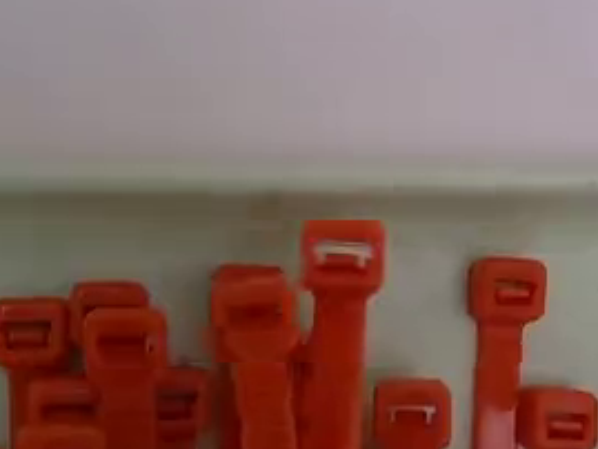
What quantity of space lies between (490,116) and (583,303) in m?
0.03

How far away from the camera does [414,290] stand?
11.3cm

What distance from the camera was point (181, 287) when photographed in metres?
0.11

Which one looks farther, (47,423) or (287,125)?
(287,125)

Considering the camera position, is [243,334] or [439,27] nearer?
[243,334]

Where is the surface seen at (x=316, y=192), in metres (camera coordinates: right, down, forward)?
(0.002, -0.004, 0.111)

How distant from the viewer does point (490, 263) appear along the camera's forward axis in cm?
11.3

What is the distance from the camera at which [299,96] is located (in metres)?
0.12

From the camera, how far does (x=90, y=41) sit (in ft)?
0.38

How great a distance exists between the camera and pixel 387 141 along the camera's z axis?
4.72 inches

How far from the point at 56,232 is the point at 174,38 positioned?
0.03m

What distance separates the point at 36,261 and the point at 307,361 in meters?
0.04

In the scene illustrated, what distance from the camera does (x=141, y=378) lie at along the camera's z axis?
0.10 m

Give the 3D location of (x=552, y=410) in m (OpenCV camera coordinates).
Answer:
(0.033, 0.024, 0.110)

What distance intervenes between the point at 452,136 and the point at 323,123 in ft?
0.06

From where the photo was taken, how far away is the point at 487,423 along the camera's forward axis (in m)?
0.11

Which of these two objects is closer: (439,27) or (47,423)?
(47,423)

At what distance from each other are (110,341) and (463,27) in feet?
0.22

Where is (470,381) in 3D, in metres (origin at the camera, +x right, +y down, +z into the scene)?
(0.022, 0.021, 0.113)

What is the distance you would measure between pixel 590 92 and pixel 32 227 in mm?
79

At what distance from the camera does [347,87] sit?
12.1cm
